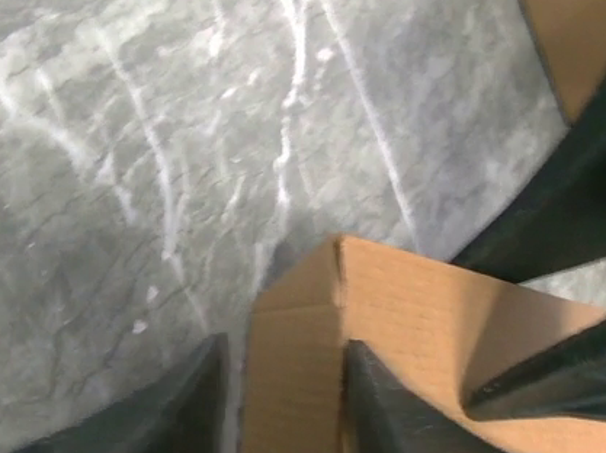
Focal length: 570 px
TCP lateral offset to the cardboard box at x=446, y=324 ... 1.9 inches to the right
